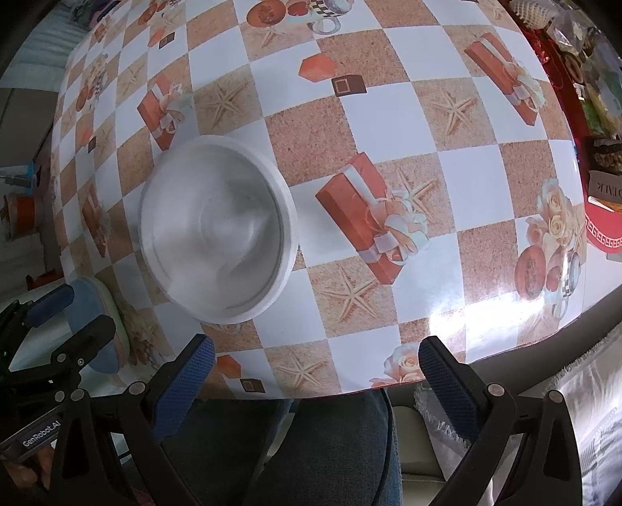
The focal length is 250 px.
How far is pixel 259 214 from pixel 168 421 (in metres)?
0.169

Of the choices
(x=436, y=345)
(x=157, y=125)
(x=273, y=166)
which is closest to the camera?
(x=436, y=345)

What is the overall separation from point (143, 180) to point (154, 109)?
3.30 inches

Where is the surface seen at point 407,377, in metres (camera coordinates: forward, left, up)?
(0.209, -0.097, -0.123)

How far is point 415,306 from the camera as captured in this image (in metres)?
0.199

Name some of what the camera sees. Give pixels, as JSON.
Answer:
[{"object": "red box", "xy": [606, 232]}]

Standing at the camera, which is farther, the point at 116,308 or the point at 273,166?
the point at 116,308

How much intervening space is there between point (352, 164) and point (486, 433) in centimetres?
19.0

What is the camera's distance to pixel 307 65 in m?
0.174

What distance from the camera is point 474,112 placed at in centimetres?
15.6

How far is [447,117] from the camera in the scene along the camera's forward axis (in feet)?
0.536

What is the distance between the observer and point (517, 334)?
0.182m

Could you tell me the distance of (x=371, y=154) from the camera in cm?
18.3

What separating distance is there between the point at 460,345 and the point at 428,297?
0.067m

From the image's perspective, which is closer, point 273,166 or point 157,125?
point 273,166

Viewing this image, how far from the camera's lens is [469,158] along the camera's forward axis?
16.7 centimetres

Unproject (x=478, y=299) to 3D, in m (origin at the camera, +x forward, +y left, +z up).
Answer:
(0.187, -0.155, -0.041)

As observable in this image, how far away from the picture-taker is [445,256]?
187 mm
